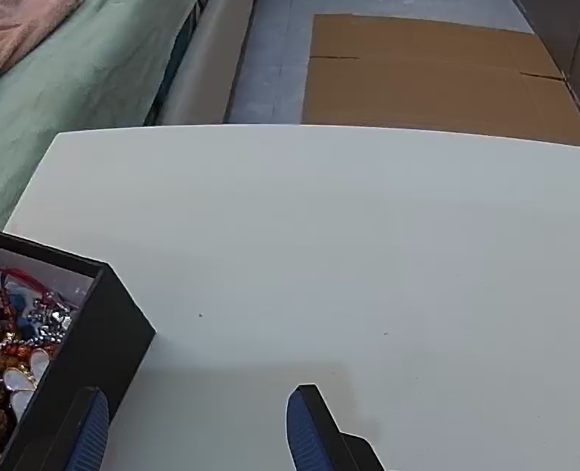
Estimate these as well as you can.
Operator: What's the depth of the white table near [411, 291] in this frame in centimeters? Leave out the unit.
Robot: 19.7
Operator: In this picture, how far from the camera is the point at [416, 125] in centimeters? Leave out the unit.
Robot: 87.6
Operator: Distance of the point at [569, 282] from the lens in centimeters? Leave out the unit.
Robot: 19.0
Operator: What's the range from the camera to the point at [26, 96] in centimeters? Leave out the unit.
Robot: 33.7
Operator: I want to know how far the point at [486, 26] is from the camera. In centimeters, please. Leave out the unit.
Robot: 109.8
Operator: Is the point at [325, 291] nearer to the camera than the point at [492, 378], or the other way round?
Robot: point at [492, 378]
